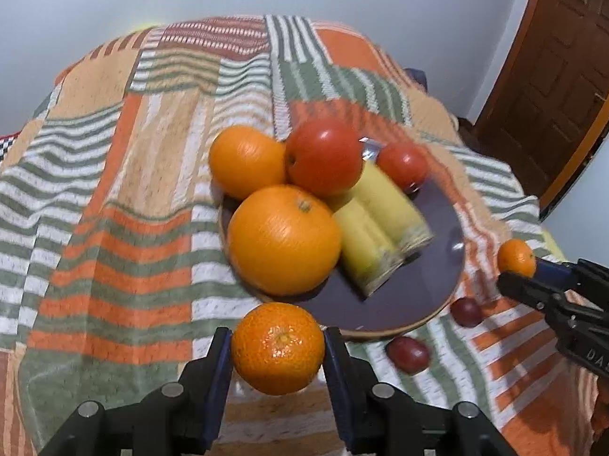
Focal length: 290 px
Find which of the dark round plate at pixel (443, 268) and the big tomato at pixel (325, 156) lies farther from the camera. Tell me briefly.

the dark round plate

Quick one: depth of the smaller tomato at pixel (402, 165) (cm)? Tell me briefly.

Approximately 21.0 cm.

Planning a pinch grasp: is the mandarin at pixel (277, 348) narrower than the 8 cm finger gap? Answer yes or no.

yes

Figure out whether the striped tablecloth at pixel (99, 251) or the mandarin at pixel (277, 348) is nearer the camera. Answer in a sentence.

The mandarin is nearer.

